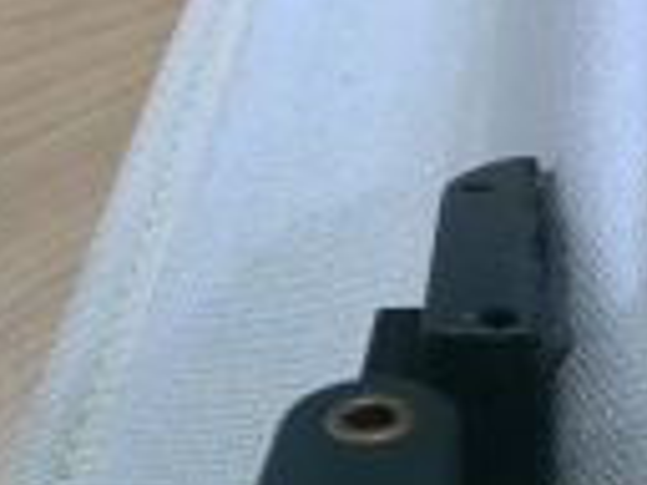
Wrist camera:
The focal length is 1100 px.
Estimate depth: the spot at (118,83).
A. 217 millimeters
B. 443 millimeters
A. 217 millimeters
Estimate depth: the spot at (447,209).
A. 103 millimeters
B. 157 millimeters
A. 103 millimeters
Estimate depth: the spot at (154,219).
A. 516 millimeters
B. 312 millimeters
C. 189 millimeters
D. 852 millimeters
C. 189 millimeters
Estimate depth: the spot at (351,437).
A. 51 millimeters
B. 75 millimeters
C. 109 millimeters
B. 75 millimeters
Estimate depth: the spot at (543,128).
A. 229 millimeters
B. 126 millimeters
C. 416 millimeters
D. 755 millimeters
B. 126 millimeters
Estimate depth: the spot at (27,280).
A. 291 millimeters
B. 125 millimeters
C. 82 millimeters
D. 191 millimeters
D. 191 millimeters
